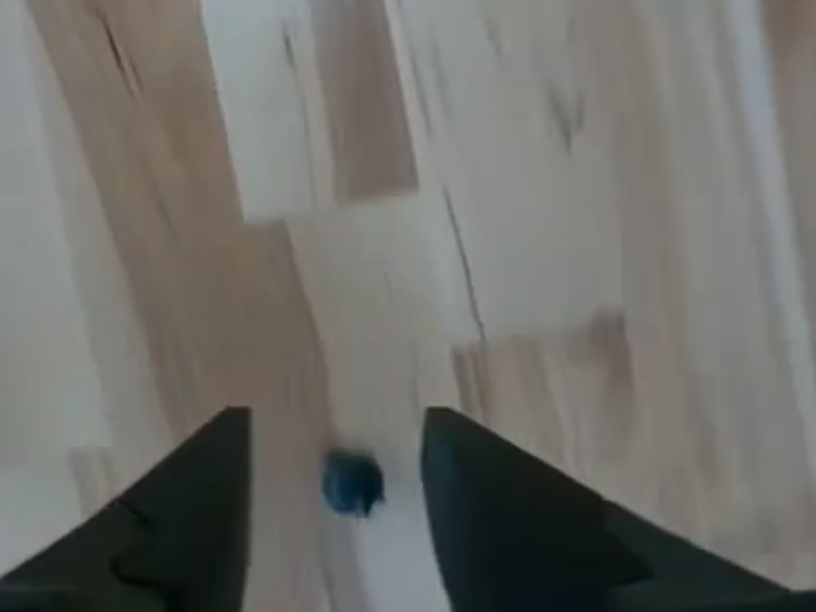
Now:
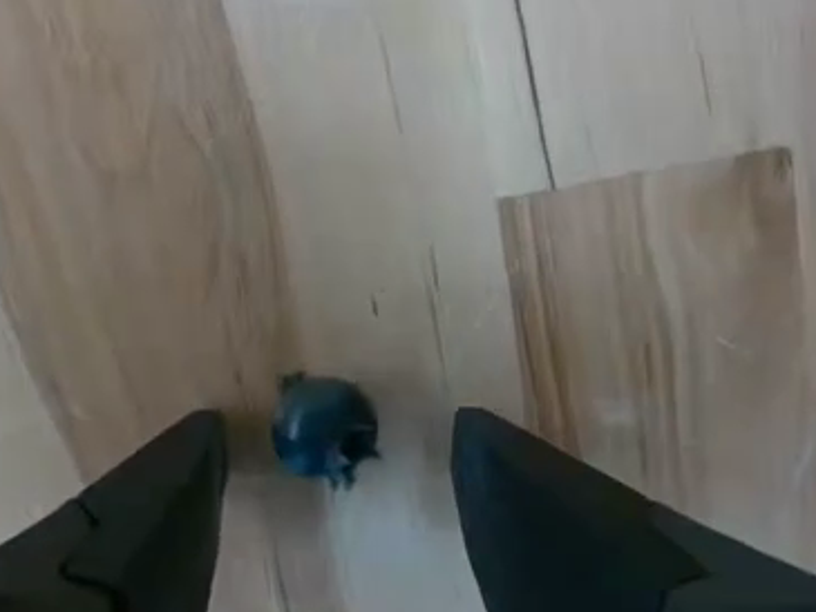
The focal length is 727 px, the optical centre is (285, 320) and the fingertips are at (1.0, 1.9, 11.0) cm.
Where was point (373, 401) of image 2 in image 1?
[381, 469]
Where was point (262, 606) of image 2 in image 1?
[315, 593]
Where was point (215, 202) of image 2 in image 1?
[288, 352]
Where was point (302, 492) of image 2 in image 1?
[339, 520]
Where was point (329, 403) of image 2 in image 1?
[355, 471]
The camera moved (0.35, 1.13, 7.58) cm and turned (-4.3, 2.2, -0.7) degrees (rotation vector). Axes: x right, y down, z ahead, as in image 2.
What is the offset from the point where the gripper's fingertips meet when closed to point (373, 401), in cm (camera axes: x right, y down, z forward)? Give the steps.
Match in image 1: (381, 469)
Lens distortion: small
Without the rotation = (381, 469) rotated by (4.3, -2.2, 0.7) degrees = (350, 413)
Disparity in x = 350 - 373 = -23 px
Pixels from centre = 350 - 285 = 65 px
Depth = (focal length * move right - pixels from centre * move ahead) / disparity = (727 * 0.35 - 65 * 7.58) / (-23) = (254.45 - 492.7) / (-23) = -238.25 / (-23) = 10.4 cm
Right of the camera = (x - centre x) * depth / focal length = (373 - 285) * 10.4 / 727 = 1.3 cm
Down from the camera = (y - centre y) * depth / focal length = (401 - 320) * 10.4 / 727 = 1.2 cm
Offset = (right, down, depth) - fingertips = (1.3, 1.2, 10.4) - (1.0, 1.9, 11.0) = (0.3, -0.7, -0.6) cm
If I closed now, would that point be between the fingertips? yes
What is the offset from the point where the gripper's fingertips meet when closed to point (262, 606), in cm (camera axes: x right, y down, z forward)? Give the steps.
Match in image 1: (315, 593)
Lens distortion: small
Without the rotation = (315, 593) rotated by (4.3, -2.2, 0.7) degrees = (284, 532)
Disparity in y = 532 - 606 = -74 px
Pixels from centre = 532 - 320 = 212 px
Depth = (focal length * move down - pixels from centre * move ahead) / disparity = (727 * 1.13 - 212 * 7.58) / (-74) = (821.51 - 1606.96) / (-74) = -785.45 / (-74) = 10.6 cm
Right of the camera = (x - centre x) * depth / focal length = (262 - 285) * 10.6 / 727 = -0.3 cm
Down from the camera = (y - centre y) * depth / focal length = (606 - 320) * 10.6 / 727 = 4.2 cm
Offset = (right, down, depth) - fingertips = (-0.3, 4.2, 10.6) - (1.0, 1.9, 11.0) = (-1.3, 2.3, -0.4) cm
If I closed now, would that point be between the fingertips? no
